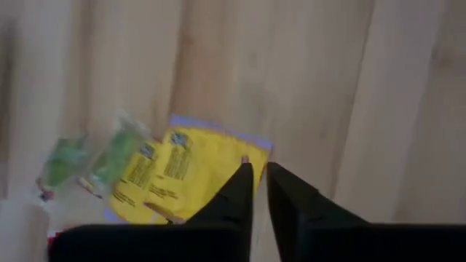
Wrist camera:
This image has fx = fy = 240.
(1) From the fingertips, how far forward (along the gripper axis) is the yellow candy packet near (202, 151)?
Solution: 70 mm.
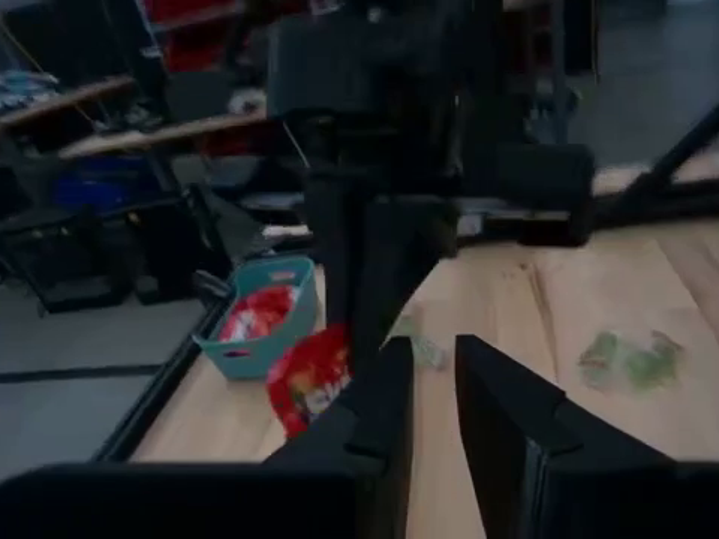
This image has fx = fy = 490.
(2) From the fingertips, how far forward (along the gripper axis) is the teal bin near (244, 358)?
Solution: 326 mm.
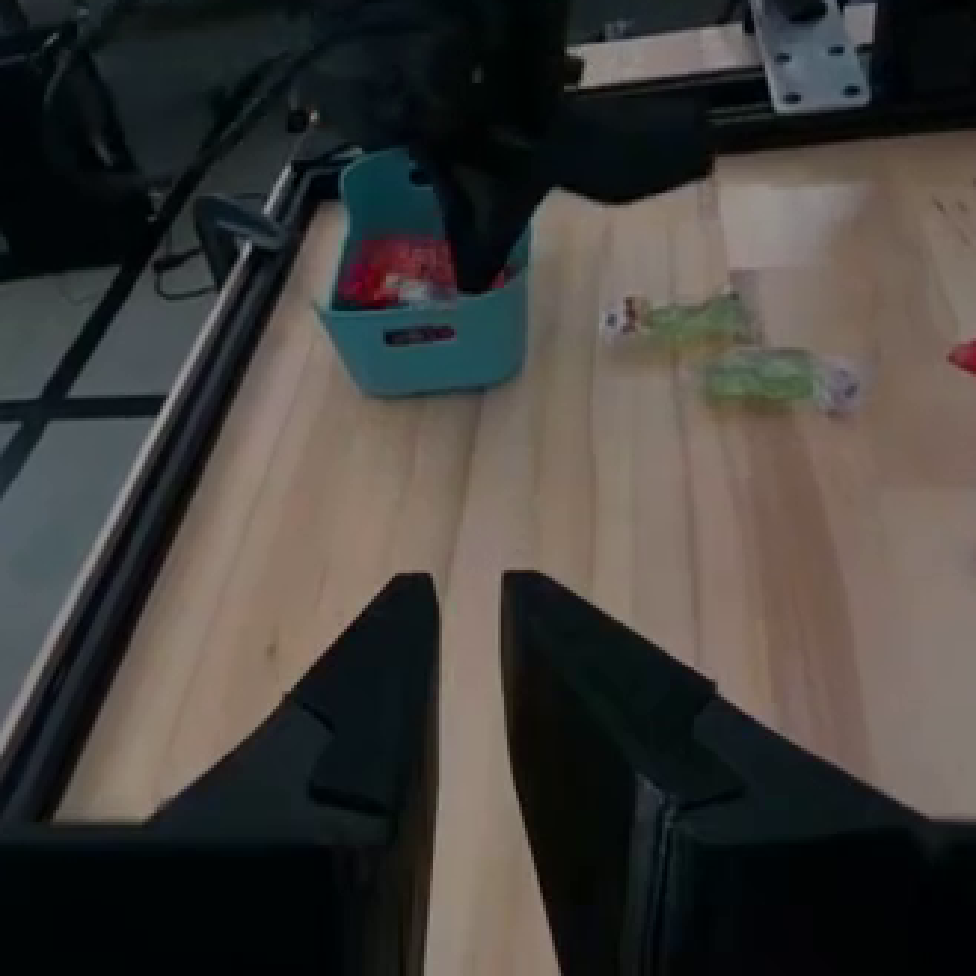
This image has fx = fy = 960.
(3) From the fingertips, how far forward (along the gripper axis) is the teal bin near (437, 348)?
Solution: 333 mm.
